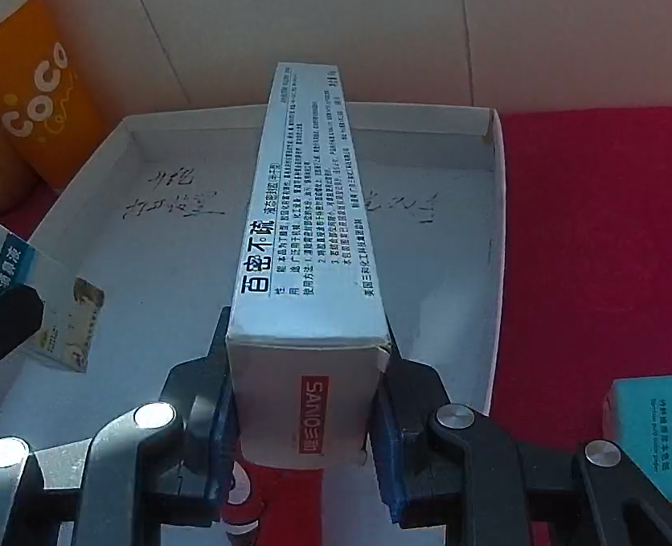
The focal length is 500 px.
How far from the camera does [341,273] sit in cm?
9.7

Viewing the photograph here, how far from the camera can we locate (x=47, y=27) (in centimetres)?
25.1

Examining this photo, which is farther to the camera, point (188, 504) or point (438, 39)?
point (438, 39)

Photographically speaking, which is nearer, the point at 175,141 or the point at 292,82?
the point at 292,82

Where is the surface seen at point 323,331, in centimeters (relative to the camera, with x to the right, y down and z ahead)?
(-0.2, 1.0, 8.5)

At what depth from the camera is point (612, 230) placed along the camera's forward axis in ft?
0.752

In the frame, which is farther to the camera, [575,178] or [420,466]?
[575,178]

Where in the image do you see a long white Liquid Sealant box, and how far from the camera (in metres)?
[307,237], 0.105 metres

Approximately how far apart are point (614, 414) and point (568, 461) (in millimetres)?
103

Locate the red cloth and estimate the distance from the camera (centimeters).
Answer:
[669, 205], 22.8 centimeters

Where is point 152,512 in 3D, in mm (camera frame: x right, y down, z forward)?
(-26, 37, 65)

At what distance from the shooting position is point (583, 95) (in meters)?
0.281

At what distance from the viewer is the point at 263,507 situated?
6.11 inches

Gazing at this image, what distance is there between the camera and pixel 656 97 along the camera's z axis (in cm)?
27.0

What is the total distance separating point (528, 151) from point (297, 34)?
0.519 feet

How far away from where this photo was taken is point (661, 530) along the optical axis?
5.3cm

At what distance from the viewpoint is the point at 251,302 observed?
3.51 inches

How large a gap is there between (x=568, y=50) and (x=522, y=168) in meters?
0.083

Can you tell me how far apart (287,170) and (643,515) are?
111 millimetres
